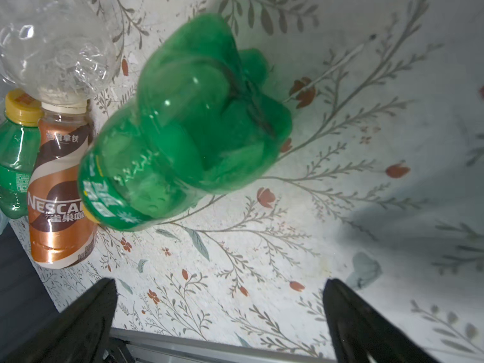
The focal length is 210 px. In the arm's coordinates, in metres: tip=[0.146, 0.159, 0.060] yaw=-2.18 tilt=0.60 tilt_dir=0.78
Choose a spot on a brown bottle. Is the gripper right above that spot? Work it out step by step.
Brown bottle: pixel (63, 231)
Going straight down, the gripper lands at: (262, 229)
Gap right in the picture ≈ -0.172 m
Gap up in the picture ≈ -0.041 m
Picture right, in the arm's axes = (cos(yaw), sin(yaw)) = (cos(-2.18), sin(-2.18)) = (-0.572, -0.820)
Picture up, in the arm's axes = (-sin(yaw), cos(yaw)) = (0.820, -0.572)
Move = gap right × picture right + gap up × picture up = -0.172 × (-0.572, -0.820) + (-0.041) × (0.820, -0.572) = (0.065, 0.164) m
New position = tip + move = (0.146, 0.159) + (0.065, 0.164) = (0.211, 0.323) m
Distance to move = √(0.065² + 0.164²) = 0.176 m
Lined up (within 0.02 m)? 0.176 ≥ 0.02, so no
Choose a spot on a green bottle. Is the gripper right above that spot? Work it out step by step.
Green bottle: pixel (14, 140)
Going straight down, the gripper lands at: (262, 229)
Gap right in the picture ≈ -0.225 m
Gap up in the picture ≈ 0.034 m
Picture right, in the arm's axes = (cos(yaw), sin(yaw)) = (cos(-2.18), sin(-2.18)) = (-0.572, -0.820)
Picture up, in the arm's axes = (-sin(yaw), cos(yaw)) = (0.820, -0.572)
Move = gap right × picture right + gap up × picture up = -0.225 × (-0.572, -0.820) + 0.034 × (0.820, -0.572) = (0.157, 0.165) m
New position = tip + move = (0.146, 0.159) + (0.157, 0.165) = (0.303, 0.324) m
Distance to move = √(0.157² + 0.165²) = 0.228 m
Lined up (within 0.02 m)? 0.228 ≥ 0.02, so no
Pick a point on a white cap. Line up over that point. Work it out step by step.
White cap: pixel (75, 108)
Going straight down, the gripper lands at: (262, 229)
Gap right in the picture ≈ -0.162 m
Gap up in the picture ≈ 0.061 m
Picture right, in the arm's axes = (cos(yaw), sin(yaw)) = (cos(-2.18), sin(-2.18)) = (-0.572, -0.820)
Picture up, in the arm's axes = (-sin(yaw), cos(yaw)) = (0.820, -0.572)
Move = gap right × picture right + gap up × picture up = -0.162 × (-0.572, -0.820) + 0.061 × (0.820, -0.572) = (0.143, 0.098) m
New position = tip + move = (0.146, 0.159) + (0.143, 0.098) = (0.289, 0.257) m
Distance to move = √(0.143² + 0.098²) = 0.173 m
Lined up already (within 0.02 m)? 0.173 ≥ 0.02, so no
